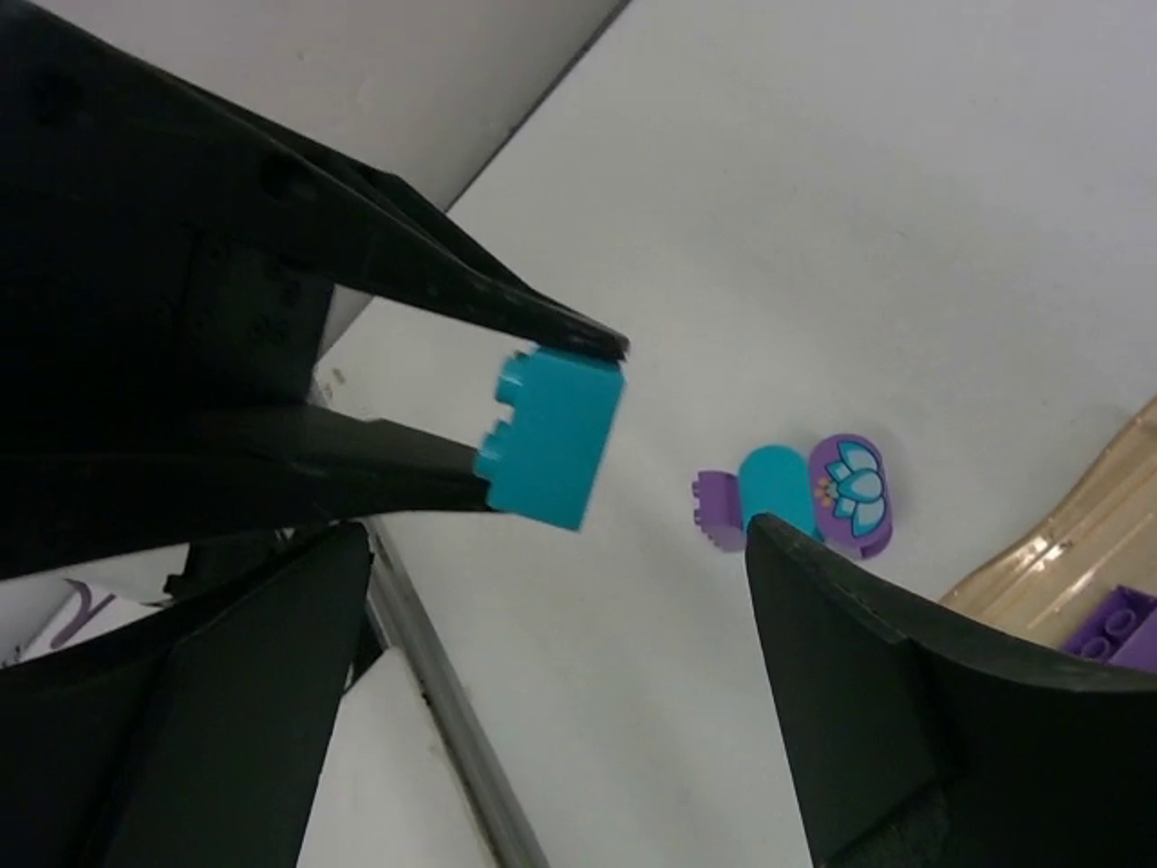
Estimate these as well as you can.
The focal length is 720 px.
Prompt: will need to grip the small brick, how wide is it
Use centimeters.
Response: Roughly 2.5 cm

